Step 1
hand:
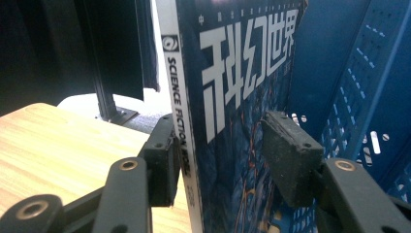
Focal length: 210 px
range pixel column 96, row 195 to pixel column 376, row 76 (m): 0.157
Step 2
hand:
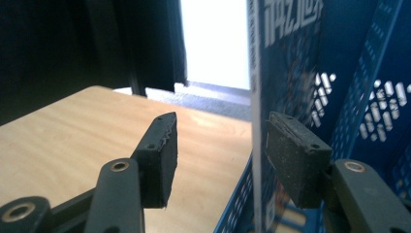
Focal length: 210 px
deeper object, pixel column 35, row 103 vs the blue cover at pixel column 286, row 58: pixel column 35, row 103
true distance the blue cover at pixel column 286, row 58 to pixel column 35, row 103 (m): 1.358
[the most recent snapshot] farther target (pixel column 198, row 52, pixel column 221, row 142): pixel column 198, row 52
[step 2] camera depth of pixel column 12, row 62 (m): 0.994
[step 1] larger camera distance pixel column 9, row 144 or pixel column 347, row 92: pixel column 9, row 144
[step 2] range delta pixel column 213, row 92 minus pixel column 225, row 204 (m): 1.671
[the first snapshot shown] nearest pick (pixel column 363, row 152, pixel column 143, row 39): pixel column 363, row 152
